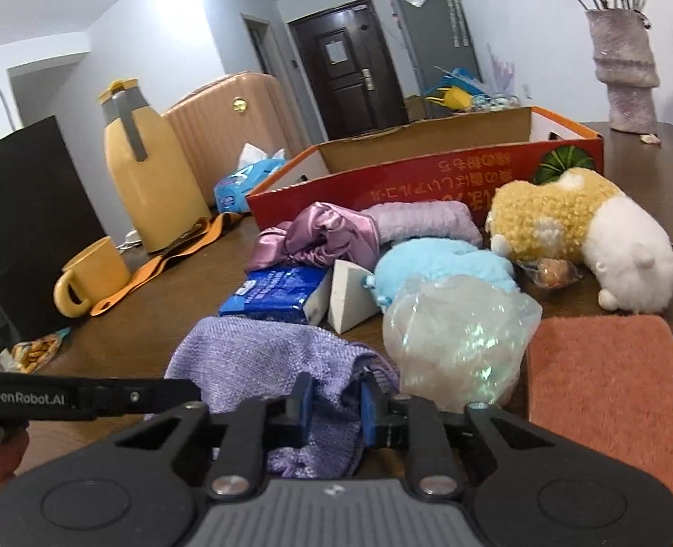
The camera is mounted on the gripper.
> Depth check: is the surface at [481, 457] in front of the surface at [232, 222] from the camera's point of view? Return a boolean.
True
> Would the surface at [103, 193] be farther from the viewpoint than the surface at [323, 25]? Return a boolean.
False
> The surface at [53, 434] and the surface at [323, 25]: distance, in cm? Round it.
511 centimetres
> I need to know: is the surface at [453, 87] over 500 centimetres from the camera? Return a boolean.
False
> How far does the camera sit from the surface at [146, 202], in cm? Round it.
52 centimetres
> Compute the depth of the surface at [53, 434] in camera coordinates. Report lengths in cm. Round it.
21 centimetres
